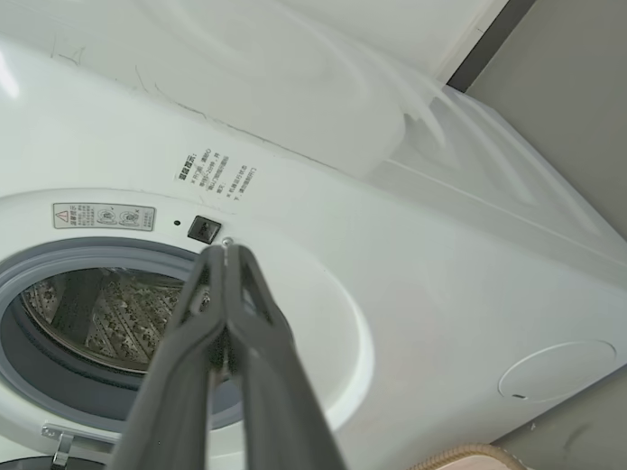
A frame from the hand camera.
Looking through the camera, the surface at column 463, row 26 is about 33.6 inches away.
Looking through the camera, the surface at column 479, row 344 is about 17.9 inches away.
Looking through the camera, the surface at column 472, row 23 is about 33.5 inches away.
